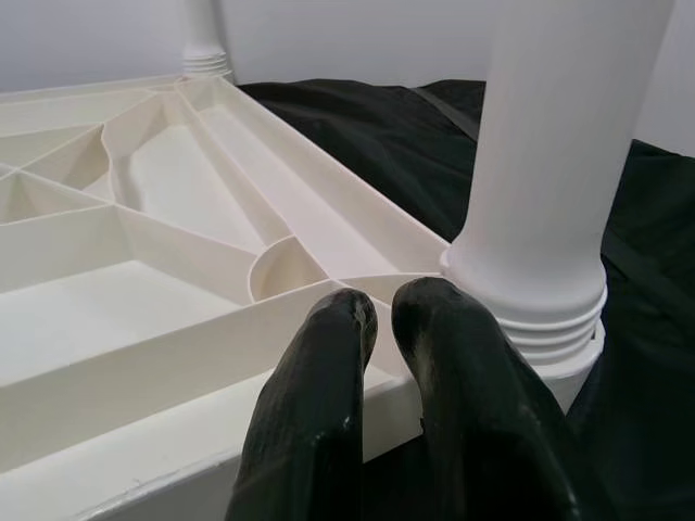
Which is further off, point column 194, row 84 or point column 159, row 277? point column 194, row 84
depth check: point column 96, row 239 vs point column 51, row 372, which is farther point column 96, row 239
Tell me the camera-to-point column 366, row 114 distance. 17.7 inches
